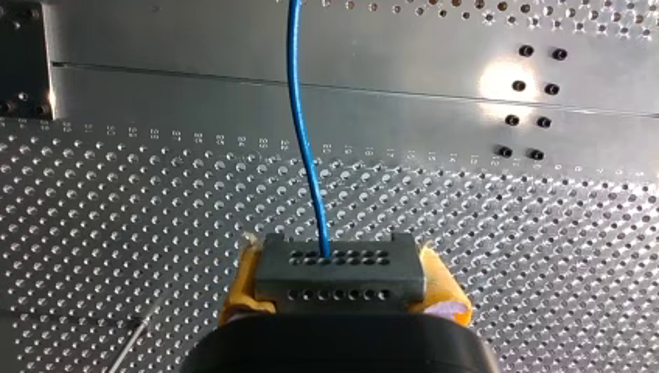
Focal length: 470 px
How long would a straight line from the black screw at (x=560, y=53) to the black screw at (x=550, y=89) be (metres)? about 0.031 m
